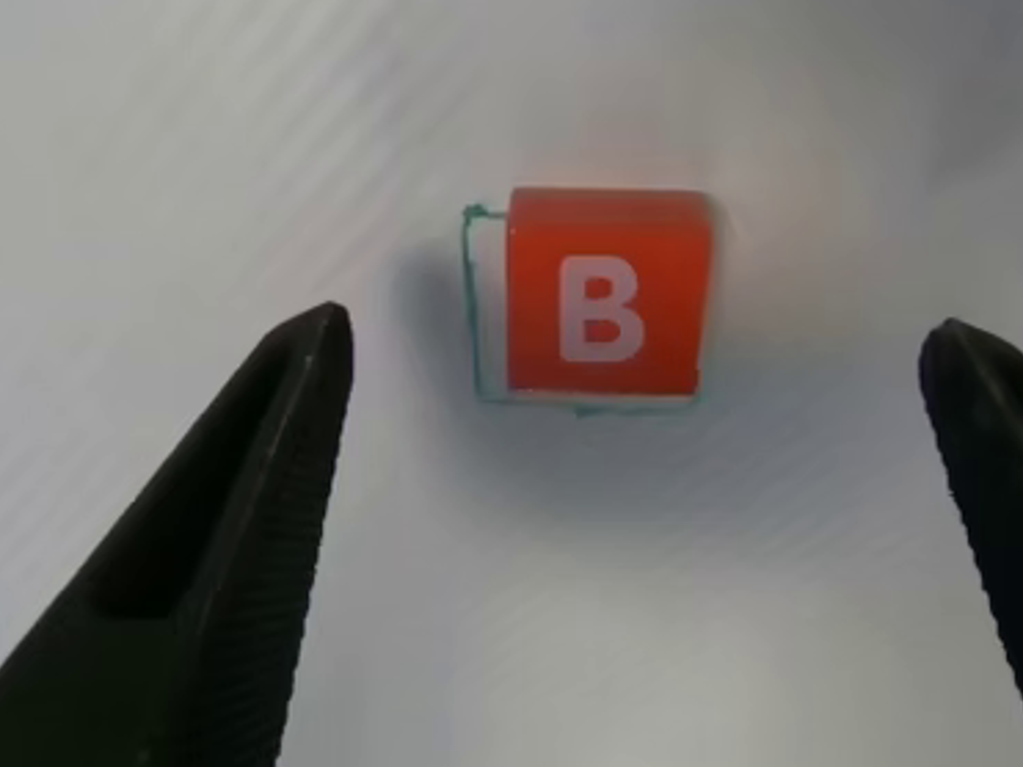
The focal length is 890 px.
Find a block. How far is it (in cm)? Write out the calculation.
Pixel: (605, 246)
Opposite edges: (605, 396), (610, 192)
Apparent span = sqrt((610 - 605)**2 + (396 - 192)**2) = 204 px
Real span ~ 3.2 cm
Distance = focal length * real span / apparent span = 890 * 3.2 / 204 = 14.0 cm
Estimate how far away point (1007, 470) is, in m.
0.103
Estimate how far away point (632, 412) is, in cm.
16.3
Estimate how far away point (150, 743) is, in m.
0.069
